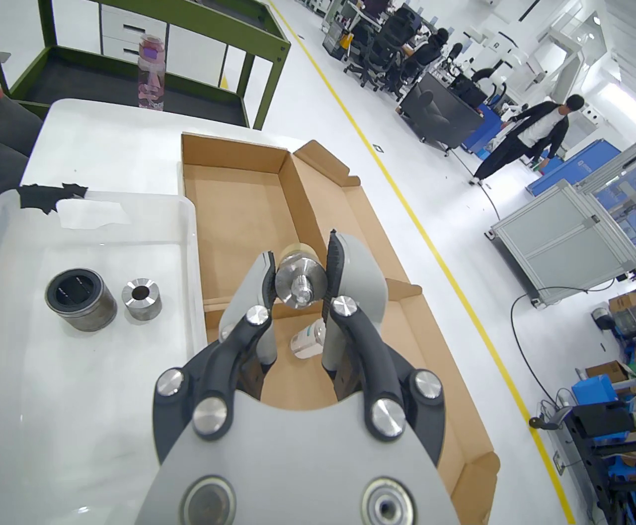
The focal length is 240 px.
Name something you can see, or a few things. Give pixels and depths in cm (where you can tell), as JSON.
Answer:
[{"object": "pink water bottle", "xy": [151, 74]}, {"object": "green metal cart", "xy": [248, 38], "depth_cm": 54.5}]

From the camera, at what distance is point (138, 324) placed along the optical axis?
0.303 m

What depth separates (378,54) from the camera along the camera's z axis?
338.0 cm

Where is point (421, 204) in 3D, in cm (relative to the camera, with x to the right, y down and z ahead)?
(104.4, -46.7, 222.3)

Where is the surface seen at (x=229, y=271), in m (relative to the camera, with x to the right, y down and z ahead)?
(-0.134, 0.029, 0.389)

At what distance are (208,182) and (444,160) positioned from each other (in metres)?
3.771

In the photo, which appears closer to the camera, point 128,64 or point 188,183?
point 188,183

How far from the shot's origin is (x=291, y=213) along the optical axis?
508 mm

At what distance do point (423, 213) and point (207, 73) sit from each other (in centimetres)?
203.1

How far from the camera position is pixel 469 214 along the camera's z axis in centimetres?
269.5

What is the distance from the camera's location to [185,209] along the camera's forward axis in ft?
1.041

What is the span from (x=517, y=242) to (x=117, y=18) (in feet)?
11.899

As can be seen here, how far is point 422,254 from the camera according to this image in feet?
5.824

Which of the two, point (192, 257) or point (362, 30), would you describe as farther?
point (362, 30)

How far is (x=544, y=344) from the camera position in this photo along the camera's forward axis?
1.944 m

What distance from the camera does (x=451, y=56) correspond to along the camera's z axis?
293.0cm

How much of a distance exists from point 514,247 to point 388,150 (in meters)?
1.675

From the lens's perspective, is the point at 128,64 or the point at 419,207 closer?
the point at 128,64
